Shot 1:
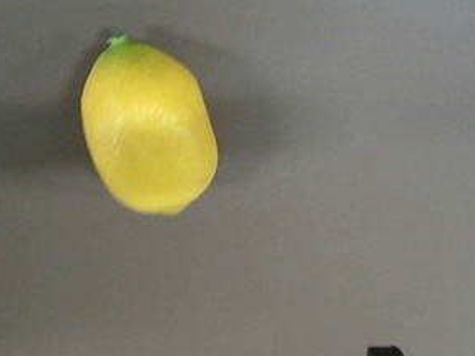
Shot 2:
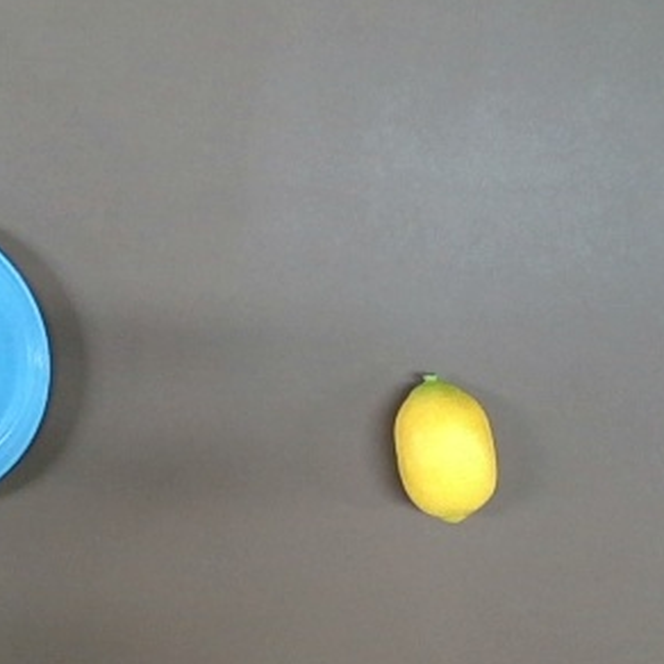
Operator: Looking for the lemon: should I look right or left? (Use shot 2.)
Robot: right
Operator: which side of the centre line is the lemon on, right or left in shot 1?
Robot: left
